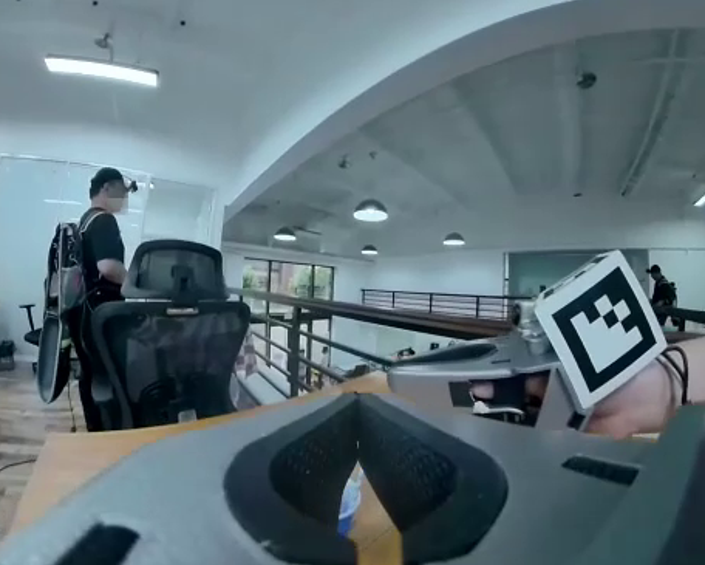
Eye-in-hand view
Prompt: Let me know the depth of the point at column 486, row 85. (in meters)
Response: 2.17 metres

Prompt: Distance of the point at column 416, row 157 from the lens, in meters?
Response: 4.07 metres

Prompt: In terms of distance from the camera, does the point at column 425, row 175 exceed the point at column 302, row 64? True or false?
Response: true

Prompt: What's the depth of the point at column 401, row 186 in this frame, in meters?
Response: 5.33 metres

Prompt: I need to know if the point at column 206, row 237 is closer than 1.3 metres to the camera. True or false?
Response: false

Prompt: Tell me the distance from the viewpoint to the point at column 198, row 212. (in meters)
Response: 3.21 metres

